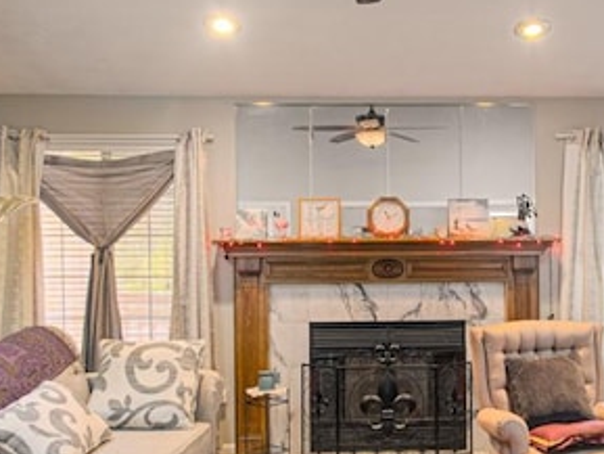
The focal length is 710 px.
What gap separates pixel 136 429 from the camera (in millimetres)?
3831

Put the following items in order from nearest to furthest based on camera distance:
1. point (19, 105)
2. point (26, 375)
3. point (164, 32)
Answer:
1. point (26, 375)
2. point (164, 32)
3. point (19, 105)

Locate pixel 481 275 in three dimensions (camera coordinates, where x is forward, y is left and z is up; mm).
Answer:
(4873, -1280, -341)

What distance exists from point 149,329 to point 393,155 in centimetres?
213

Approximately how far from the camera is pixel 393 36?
14.3 feet

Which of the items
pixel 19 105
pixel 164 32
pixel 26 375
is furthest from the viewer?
pixel 19 105

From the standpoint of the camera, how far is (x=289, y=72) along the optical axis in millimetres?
4833

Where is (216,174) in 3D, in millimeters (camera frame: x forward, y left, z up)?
(5213, 572, 357)

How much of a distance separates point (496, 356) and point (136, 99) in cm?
316

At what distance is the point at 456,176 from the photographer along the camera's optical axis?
4964 millimetres

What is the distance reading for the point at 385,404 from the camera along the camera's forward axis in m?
4.90

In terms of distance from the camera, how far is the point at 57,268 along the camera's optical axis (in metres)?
5.36

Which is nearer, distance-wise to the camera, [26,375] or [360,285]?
[26,375]

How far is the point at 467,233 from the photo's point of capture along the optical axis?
4854 millimetres

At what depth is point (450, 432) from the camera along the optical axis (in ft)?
15.9

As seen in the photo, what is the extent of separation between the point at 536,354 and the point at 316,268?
1771 millimetres

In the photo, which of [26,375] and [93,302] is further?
[93,302]

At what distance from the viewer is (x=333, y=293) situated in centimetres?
504

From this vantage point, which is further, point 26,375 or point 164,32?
point 164,32

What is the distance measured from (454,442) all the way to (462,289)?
3.57ft

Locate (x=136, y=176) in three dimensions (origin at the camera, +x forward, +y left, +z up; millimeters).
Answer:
(5278, 1120, 337)

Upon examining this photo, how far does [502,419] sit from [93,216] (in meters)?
3.30

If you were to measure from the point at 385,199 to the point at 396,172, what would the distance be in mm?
217
